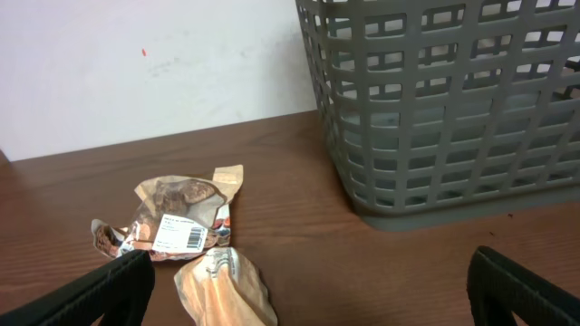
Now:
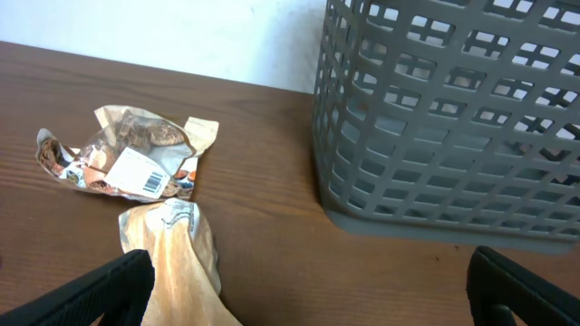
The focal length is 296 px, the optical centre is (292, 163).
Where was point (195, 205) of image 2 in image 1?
[232, 249]
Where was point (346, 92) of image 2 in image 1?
[335, 103]
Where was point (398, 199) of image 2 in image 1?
[424, 187]
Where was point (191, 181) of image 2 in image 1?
[227, 227]
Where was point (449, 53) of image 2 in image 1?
[411, 39]
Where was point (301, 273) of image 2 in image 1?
[351, 285]
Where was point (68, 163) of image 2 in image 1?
[121, 242]
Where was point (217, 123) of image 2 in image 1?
[241, 166]
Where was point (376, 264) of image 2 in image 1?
[426, 257]
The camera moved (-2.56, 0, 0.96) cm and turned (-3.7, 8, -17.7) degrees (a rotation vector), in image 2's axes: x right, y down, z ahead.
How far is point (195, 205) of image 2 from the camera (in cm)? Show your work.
Same point in image 1: (232, 249)
Lens distortion: small
With the camera's turn undone = (232, 249) rotated by (3.7, -8, 17.7) degrees = (168, 203)
Disparity in x = 168 - 195 = -27 px
Pixels from centre = 168 - 292 = -124 px
Depth = (focal length * move right - pixels from centre * move ahead) / disparity = (296 * (-2.56) - (-124) * 0.96) / (-27) = (-757.76 - (-119.04)) / (-27) = -638.72 / (-27) = 23.7 cm
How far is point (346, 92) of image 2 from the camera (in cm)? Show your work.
Same point in image 1: (335, 103)
Lens distortion: small
With the camera's turn undone = (335, 103) rotated by (3.7, -8, 17.7) degrees = (313, 94)
Disparity in x = 313 - 346 = -33 px
Pixels from centre = 313 - 292 = 21 px
Depth = (focal length * move right - pixels from centre * move ahead) / disparity = (296 * (-2.56) - 21 * 0.96) / (-33) = (-757.76 - 20.16) / (-33) = -777.92 / (-33) = 23.6 cm
